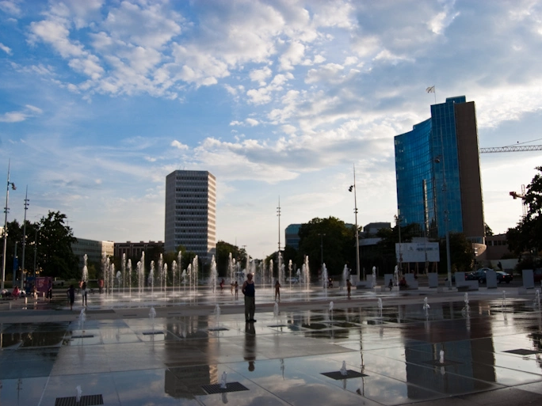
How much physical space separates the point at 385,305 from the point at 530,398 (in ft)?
60.1

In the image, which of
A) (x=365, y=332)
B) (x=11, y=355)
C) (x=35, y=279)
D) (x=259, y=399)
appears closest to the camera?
(x=259, y=399)

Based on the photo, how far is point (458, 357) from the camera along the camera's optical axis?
1029 cm

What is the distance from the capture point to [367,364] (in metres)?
9.63

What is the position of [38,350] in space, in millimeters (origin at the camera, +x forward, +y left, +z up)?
(11749, 5550, -3539)

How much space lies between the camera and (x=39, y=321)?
19.4 metres

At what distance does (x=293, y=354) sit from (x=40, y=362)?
17.5ft

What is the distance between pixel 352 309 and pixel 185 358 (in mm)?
13627

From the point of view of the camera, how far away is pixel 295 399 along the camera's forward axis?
23.7 feet

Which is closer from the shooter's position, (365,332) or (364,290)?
(365,332)

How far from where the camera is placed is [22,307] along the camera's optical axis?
28.7 metres

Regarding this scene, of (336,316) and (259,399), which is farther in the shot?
(336,316)

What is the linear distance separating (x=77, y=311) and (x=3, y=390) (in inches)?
677

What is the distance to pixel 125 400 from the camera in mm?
7176

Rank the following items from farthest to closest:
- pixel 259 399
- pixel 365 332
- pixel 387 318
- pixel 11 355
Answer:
pixel 387 318
pixel 365 332
pixel 11 355
pixel 259 399

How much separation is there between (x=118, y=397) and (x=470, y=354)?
286 inches

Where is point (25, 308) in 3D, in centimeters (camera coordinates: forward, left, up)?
(2779, 1385, -595)

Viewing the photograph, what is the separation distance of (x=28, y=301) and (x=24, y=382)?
101 ft

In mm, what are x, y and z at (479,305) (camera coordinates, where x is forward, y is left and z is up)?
(23687, -9997, -4954)

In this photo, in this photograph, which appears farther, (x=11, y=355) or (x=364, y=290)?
(x=364, y=290)

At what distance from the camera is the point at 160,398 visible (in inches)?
287

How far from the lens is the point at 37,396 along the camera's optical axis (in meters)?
7.44

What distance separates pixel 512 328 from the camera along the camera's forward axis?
589 inches
